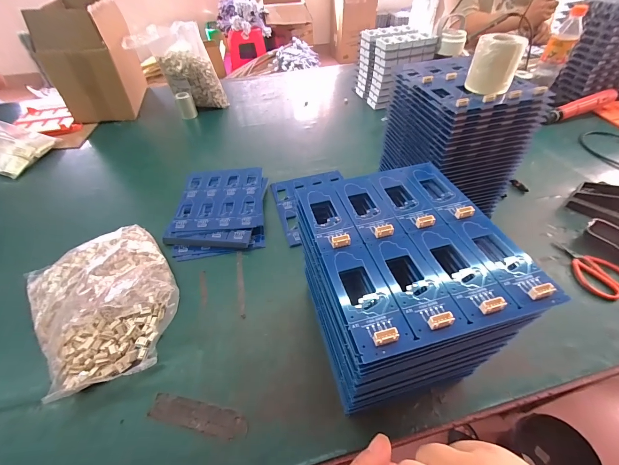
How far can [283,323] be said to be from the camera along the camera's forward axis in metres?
0.430

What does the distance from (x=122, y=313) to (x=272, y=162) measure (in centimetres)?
44.8

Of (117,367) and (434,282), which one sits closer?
(434,282)

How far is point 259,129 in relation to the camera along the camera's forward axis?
0.843 metres

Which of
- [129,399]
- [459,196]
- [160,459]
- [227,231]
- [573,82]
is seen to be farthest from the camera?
[573,82]

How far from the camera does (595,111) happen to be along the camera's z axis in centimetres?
82.3

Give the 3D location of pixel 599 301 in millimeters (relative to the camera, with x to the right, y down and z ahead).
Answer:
(440, 104, 437)

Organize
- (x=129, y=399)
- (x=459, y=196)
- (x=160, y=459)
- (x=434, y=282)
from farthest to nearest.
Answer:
(x=129, y=399) > (x=160, y=459) > (x=459, y=196) > (x=434, y=282)

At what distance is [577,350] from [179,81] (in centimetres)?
101.7

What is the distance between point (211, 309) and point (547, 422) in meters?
1.088

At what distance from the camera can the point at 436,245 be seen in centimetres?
25.2

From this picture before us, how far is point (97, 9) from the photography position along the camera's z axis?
0.740 metres

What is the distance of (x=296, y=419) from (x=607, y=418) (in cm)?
115.9

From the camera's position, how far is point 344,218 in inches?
10.97

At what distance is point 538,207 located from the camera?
0.573 m

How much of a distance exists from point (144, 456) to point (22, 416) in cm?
17.0

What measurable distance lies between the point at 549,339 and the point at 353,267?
348 mm

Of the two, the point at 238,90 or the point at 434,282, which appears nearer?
the point at 434,282

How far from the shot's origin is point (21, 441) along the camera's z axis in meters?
0.341

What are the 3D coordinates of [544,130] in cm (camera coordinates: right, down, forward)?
(65.7, -28.6, 80.6)

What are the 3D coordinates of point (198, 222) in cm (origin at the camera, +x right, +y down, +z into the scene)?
(-20.6, -1.8, 53.6)

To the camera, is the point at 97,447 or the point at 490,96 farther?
the point at 490,96

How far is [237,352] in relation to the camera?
40.3 cm
